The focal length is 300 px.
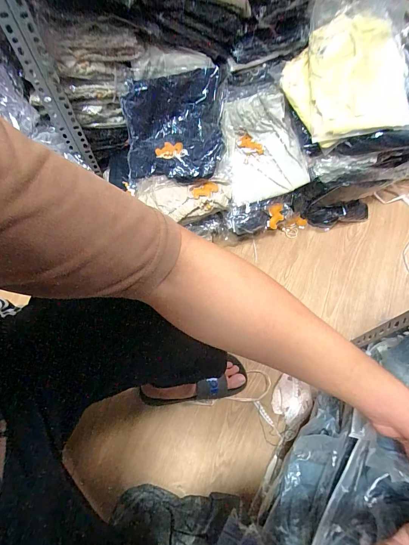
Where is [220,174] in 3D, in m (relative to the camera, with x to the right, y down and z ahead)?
(0.043, -0.260, 0.796)

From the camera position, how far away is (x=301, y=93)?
2.655 ft

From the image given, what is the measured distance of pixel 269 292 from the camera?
0.257 meters

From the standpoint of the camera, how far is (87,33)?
26.25 inches

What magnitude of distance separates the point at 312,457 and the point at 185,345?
0.904ft

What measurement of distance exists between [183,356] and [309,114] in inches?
28.71

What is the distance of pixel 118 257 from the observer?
0.207 meters

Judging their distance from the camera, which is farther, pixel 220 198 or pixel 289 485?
pixel 220 198

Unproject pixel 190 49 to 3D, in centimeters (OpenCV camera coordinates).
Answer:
(-3.5, -55.4, 74.9)

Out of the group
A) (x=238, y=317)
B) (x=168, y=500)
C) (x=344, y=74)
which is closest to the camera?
(x=238, y=317)

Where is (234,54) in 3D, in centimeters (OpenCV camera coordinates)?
(8.5, -60.5, 83.9)

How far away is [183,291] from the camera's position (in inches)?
9.70

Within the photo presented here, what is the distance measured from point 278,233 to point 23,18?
0.767 metres

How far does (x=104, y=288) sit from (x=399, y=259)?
99.3 centimetres

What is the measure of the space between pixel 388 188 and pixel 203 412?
98.8 cm

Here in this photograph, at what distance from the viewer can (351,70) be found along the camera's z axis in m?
0.783

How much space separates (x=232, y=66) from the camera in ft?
2.743

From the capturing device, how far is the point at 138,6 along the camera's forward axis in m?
0.658

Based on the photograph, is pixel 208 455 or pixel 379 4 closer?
pixel 208 455

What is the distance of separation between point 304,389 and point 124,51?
0.914m

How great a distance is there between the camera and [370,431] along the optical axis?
410mm

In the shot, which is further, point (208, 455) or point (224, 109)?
point (224, 109)

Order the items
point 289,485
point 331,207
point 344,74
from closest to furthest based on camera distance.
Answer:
point 289,485 < point 344,74 < point 331,207
